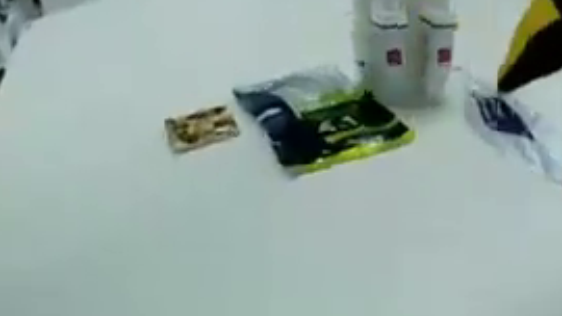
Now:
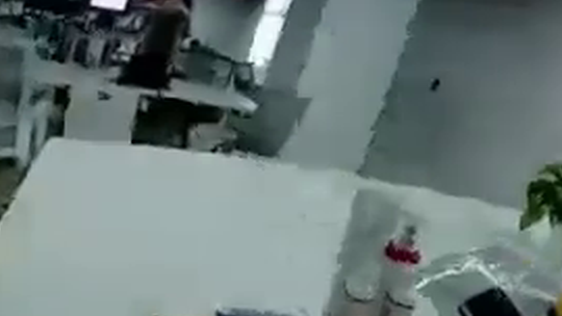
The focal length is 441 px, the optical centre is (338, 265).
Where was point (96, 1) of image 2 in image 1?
out of view
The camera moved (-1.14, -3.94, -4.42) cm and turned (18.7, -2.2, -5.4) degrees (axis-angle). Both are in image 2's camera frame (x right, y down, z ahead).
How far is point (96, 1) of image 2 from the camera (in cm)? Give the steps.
Match in image 1: out of view, so can't triangulate
Depth ≈ 369.5 cm
